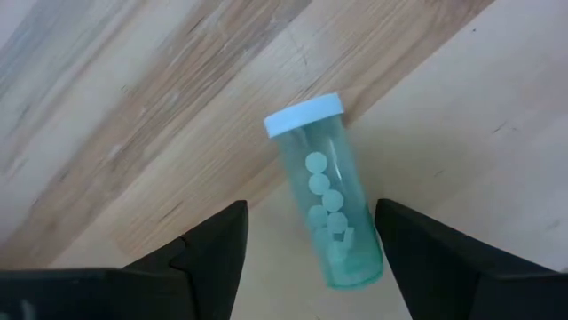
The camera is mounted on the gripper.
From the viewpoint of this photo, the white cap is 3.7 inches away.
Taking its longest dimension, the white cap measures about 1.1 inches.
